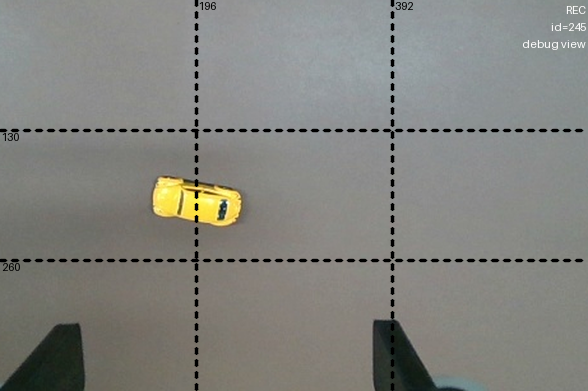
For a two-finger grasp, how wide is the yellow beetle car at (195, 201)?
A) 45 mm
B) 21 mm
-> A
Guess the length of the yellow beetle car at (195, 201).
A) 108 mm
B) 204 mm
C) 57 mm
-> A
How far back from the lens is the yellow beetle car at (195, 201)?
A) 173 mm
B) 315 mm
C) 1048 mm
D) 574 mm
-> D
